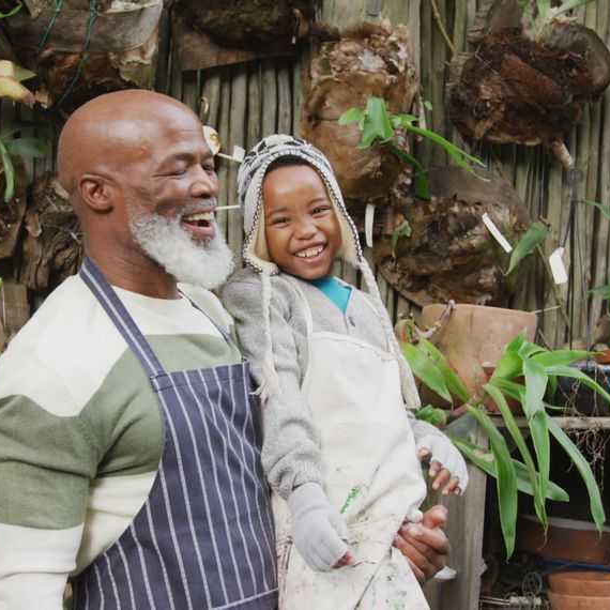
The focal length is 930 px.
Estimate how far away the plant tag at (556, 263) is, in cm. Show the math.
Opposite edges: (556, 248), (559, 285)
Real span ≈ 12.9 cm
Span in the image = sqrt((559 - 556)^2 + (285 - 248)^2) = 37 px
Depth = focal length * real span / span in the image = 930 * 12.9 / 37 = 324.2 cm
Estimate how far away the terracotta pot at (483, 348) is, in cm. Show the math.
Opposite edges: (419, 325), (537, 325)
Real span ≈ 36.7 cm
Span in the image = 537 - 419 = 118 px
Depth = focal length * real span / span in the image = 930 * 36.7 / 118 = 289.2 cm
